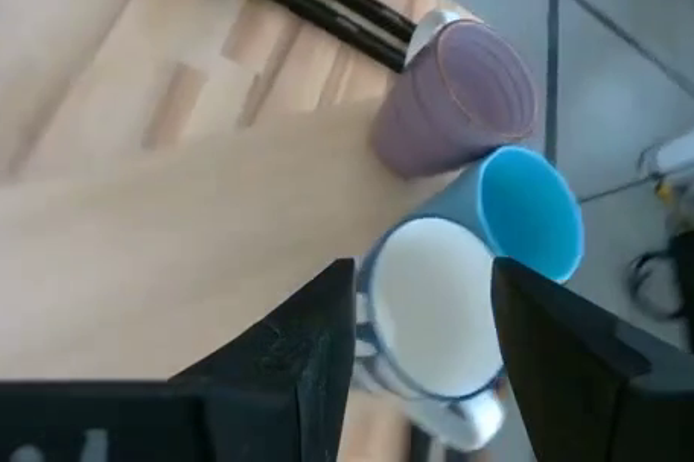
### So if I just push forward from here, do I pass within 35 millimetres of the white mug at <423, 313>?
Nope

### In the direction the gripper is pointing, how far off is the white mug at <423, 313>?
Approx. 9.1 centimetres.

